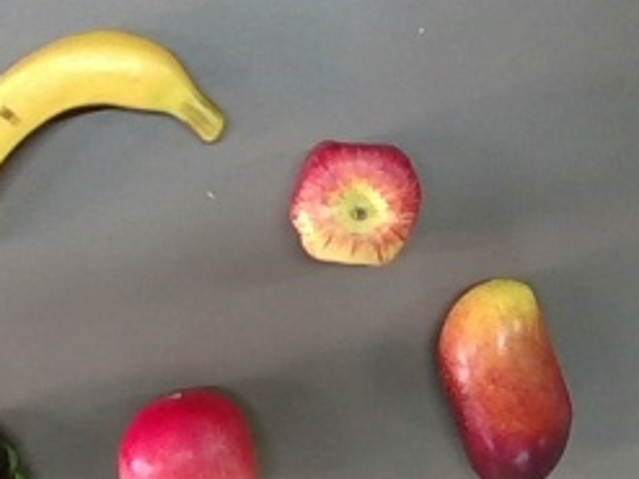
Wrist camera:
To move the banana farther from the frame's centre, would a right or left pan of the camera help? Answer: Right
If a robot asked for the item further right, in the camera's view, chose wrongly, which did it take, the apple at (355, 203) or the elongated red-yellow fruit at (498, 363)? Answer: The apple
Treating the image as a 2D array with row 0 at the bottom, is the banana in a higher-numbered row than the apple? Answer: Yes
If a robot asked for the rightmost of the apple and the elongated red-yellow fruit at (498, 363) picked the apple, did it make a mistake? Answer: Yes
Suppose the banana and a cup placed at the exact middle of the image trade positions. Which way does the banana travel, right or left? Answer: Right
